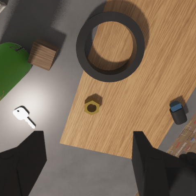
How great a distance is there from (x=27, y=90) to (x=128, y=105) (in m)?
0.177

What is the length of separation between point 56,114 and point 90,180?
0.190 meters

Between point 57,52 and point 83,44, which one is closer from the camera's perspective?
point 83,44

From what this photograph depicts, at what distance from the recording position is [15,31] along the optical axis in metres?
0.259

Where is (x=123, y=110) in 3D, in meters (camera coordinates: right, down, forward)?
(0.047, 0.023, 0.326)

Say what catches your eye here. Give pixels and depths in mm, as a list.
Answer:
- plug (177, 112): 312 mm
- nut (92, 110): 315 mm
- key (23, 115): 316 mm
- block (43, 54): 245 mm

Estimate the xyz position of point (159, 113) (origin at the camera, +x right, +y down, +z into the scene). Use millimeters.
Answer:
(119, 31, 333)

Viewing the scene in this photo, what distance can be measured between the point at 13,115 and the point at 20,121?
16 mm

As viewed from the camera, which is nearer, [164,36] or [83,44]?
[83,44]

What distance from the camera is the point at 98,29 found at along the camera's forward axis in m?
0.261

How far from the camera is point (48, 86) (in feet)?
0.978

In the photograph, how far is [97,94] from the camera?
0.309 metres

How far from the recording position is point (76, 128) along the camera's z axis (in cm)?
33.8

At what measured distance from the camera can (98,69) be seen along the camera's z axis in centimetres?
28.1

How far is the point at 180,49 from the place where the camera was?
280 millimetres

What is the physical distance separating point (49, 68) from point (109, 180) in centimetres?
30.0

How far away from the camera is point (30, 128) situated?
1.091ft
